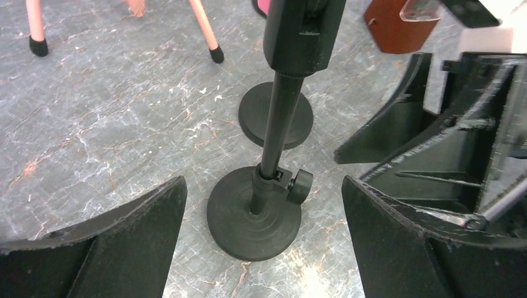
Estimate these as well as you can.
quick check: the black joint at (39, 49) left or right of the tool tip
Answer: left
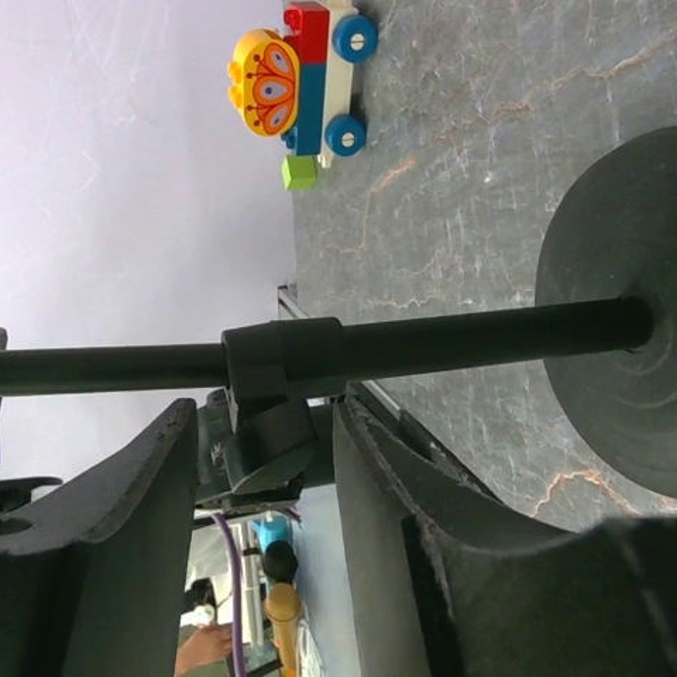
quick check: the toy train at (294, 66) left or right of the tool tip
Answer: right
